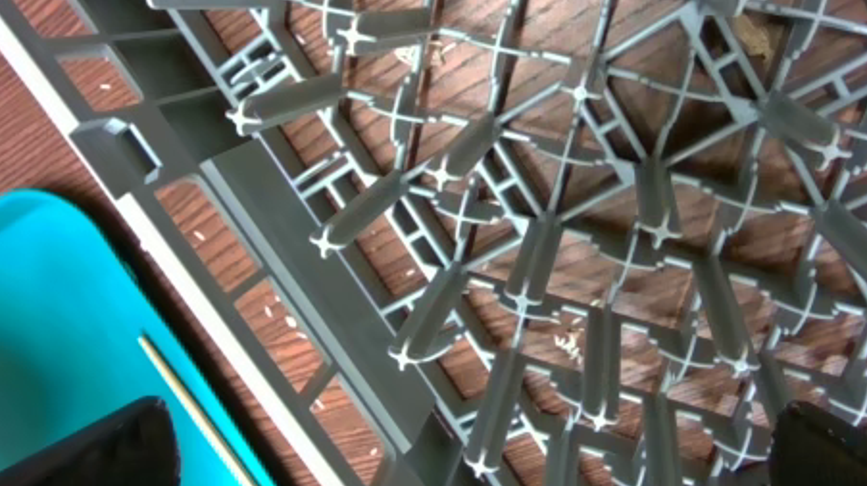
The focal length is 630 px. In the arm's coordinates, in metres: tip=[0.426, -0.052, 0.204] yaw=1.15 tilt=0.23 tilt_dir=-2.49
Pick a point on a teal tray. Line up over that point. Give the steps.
Teal tray: pixel (8, 315)
Spot straight below the gripper: (561, 149)
Gap right in the image ≈ -0.352 m
Gap up in the image ≈ -0.132 m
Image right, in the arm's axes = (cos(yaw), sin(yaw)) = (cos(1.15), sin(1.15)) = (0.408, 0.913)
Image up, in the arm's axes = (-sin(yaw), cos(yaw)) = (-0.913, 0.408)
Move = gap right × image right + gap up × image up = -0.352 × (0.408, 0.913) + (-0.132) × (-0.913, 0.408) = (-0.023, -0.375) m
Target = tip + move = (0.426, -0.052) + (-0.023, -0.375) = (0.403, -0.427) m
Distance to move = √((-0.023)² + (-0.375)²) = 0.376 m
Lined up to begin with (within 0.02 m)? 0.376 ≥ 0.02, so no
